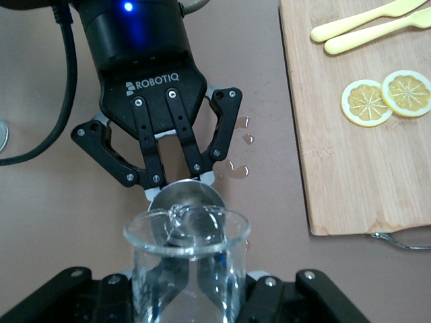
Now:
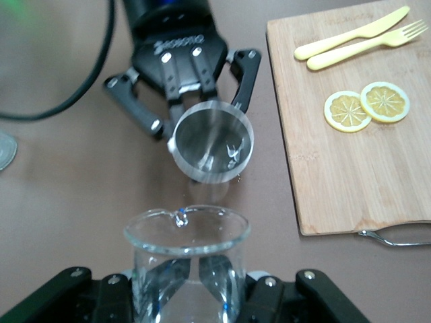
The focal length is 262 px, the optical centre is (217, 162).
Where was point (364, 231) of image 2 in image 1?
[377, 234]
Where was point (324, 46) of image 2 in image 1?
[344, 26]
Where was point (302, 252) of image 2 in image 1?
[312, 251]
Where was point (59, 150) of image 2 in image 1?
hidden
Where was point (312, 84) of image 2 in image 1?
[329, 70]
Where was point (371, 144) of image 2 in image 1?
[390, 140]
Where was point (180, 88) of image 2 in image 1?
moved
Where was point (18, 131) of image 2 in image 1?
[6, 114]
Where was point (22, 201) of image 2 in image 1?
[17, 191]
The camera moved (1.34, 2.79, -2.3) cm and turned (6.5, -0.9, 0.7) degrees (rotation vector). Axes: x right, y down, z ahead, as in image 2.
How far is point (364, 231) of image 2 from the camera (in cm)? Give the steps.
Same point in image 1: (377, 234)
Lens distortion: small
Without the rotation = (377, 234) rotated by (-6.5, 0.9, -0.7) degrees = (390, 266)
Disparity in y = 266 - 231 = 35 px
Pixels from centre = 266 - 162 = 104 px
Depth = (focal length × move down - pixels from centre × move ahead) / disparity = (262 × 2.79 - 104 × (-2.3)) / 35 = (730.98 - (-239.2)) / 35 = 970.18 / 35 = 27.7 cm
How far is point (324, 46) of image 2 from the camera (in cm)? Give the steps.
Same point in image 1: (344, 26)
Lens distortion: small
Without the rotation = (344, 26) rotated by (-6.5, 0.9, -0.7) degrees = (341, 59)
Disparity in x = 341 - 324 = 17 px
Pixels from centre = 341 - 217 = 124 px
Depth = (focal length × move right - pixels from centre × move ahead) / disparity = (262 × 1.34 - 124 × (-2.3)) / 17 = (351.08 - (-285.2)) / 17 = 636.28 / 17 = 37.4 cm
